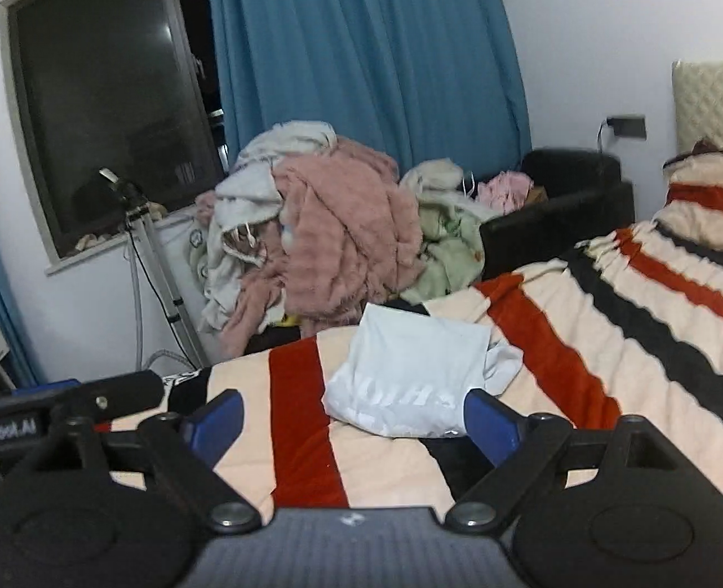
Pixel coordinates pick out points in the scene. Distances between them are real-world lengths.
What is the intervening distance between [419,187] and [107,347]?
61.89 inches

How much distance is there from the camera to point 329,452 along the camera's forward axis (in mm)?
500

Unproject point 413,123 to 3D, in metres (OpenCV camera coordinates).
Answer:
(0.229, -0.740, 1.674)

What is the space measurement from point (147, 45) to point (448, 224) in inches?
60.24

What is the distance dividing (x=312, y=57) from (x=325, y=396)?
4.800 feet

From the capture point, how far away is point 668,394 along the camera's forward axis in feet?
1.39

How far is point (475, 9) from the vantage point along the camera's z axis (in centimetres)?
154.0

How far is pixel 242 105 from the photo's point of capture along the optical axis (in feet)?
4.83

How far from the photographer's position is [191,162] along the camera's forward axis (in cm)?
166.1

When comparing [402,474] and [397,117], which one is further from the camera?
[397,117]

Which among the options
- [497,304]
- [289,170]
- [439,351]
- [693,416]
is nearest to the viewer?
[693,416]

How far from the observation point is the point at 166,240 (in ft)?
5.15

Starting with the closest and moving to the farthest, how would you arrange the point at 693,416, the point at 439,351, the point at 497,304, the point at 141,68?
the point at 693,416, the point at 439,351, the point at 497,304, the point at 141,68

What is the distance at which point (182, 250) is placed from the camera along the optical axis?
1573 mm

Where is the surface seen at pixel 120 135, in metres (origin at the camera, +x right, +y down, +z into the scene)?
(-1.081, -0.718, 1.527)

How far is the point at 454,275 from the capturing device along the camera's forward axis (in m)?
1.27

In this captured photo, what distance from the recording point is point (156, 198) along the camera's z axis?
5.442ft

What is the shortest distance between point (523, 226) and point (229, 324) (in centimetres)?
96.9

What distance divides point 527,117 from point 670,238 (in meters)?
1.22

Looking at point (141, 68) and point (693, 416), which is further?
point (141, 68)

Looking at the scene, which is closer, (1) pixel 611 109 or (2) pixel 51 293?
(1) pixel 611 109

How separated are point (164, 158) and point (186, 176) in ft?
0.45

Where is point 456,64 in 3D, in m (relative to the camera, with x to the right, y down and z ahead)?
(0.431, -1.040, 1.626)
